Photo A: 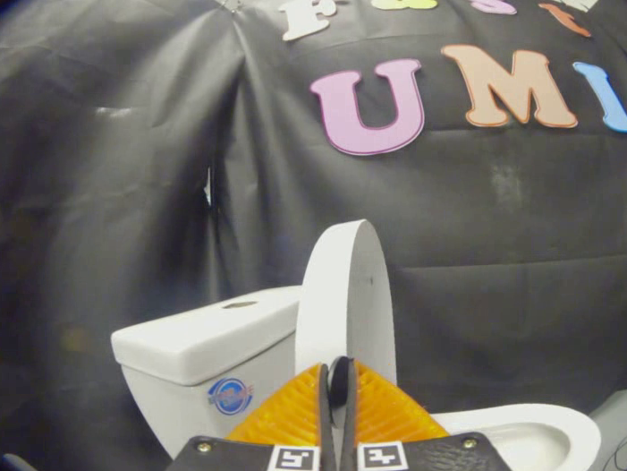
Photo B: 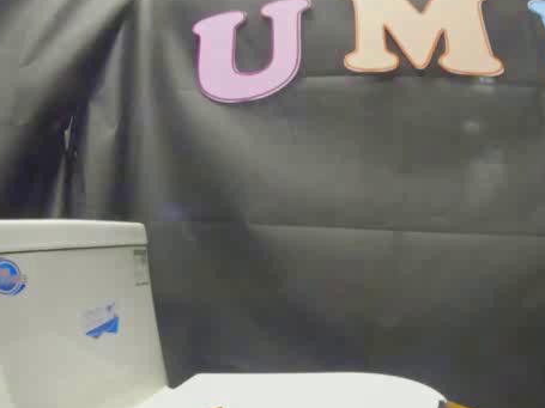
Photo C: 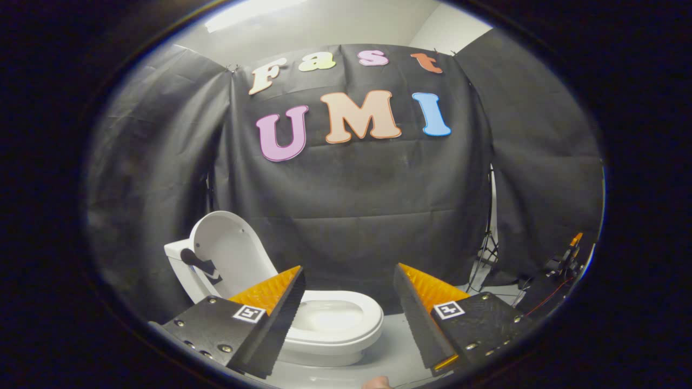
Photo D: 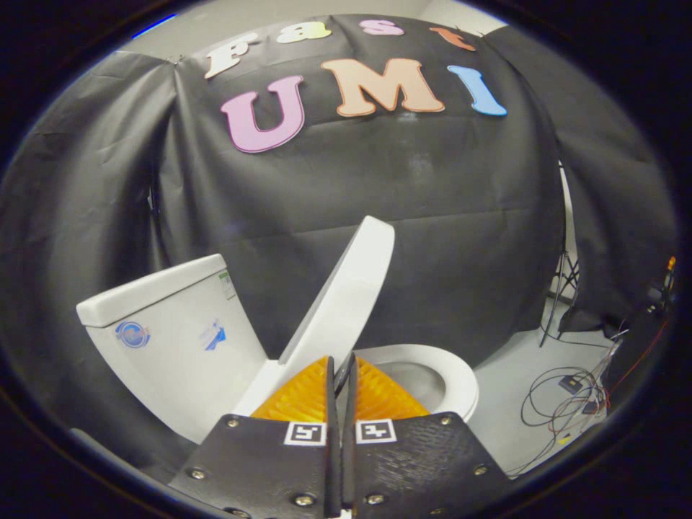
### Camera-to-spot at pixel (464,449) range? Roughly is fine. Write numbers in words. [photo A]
Five centimetres.

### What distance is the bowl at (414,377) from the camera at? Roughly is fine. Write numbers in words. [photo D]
Forty-three centimetres.

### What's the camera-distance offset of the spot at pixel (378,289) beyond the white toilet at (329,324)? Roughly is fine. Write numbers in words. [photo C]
Thirty-two centimetres.

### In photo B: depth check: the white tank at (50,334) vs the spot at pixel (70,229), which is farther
The spot at pixel (70,229).

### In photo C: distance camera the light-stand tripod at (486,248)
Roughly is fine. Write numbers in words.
Ninety-two centimetres.

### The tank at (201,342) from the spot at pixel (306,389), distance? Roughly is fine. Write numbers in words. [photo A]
Fourteen centimetres.

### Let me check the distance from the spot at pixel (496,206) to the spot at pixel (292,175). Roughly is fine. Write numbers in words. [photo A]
Fifty-three centimetres.

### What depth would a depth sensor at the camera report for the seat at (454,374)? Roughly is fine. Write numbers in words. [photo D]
Thirty-six centimetres.

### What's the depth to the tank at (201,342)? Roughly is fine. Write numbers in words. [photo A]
Twenty-two centimetres.

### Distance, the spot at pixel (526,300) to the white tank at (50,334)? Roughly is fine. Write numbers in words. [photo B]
Eighty-three centimetres.

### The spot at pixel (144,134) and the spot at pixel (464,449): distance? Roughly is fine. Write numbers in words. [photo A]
Seventy-two centimetres.

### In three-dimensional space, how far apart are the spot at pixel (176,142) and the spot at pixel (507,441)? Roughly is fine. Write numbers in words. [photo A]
Ninety-nine centimetres.

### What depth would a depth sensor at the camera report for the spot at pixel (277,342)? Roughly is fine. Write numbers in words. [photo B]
Seventy-nine centimetres.

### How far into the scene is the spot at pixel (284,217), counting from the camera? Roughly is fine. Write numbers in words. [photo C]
Eighty-two centimetres.

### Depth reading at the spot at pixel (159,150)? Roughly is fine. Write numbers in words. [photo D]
Fifty-six centimetres.

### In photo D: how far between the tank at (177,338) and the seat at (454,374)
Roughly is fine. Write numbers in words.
Forty-nine centimetres.

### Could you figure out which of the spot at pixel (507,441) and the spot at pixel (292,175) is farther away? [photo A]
The spot at pixel (292,175).

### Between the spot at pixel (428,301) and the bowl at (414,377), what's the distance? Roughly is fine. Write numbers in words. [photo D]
Thirty-two centimetres.

